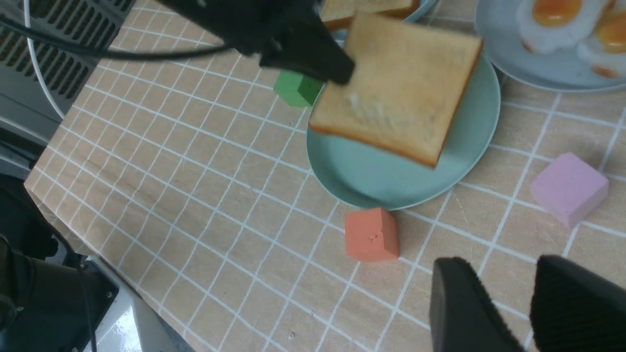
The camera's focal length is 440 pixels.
A person stands in front of the camera, facing it. Which of their hands, left or right, is nearer to the pink cube located at column 570, row 186?
left
In the camera image, which way should you not move to go from the pink cube located at column 570, row 186 toward the orange-red cube located at column 370, row 224, left or right?
right
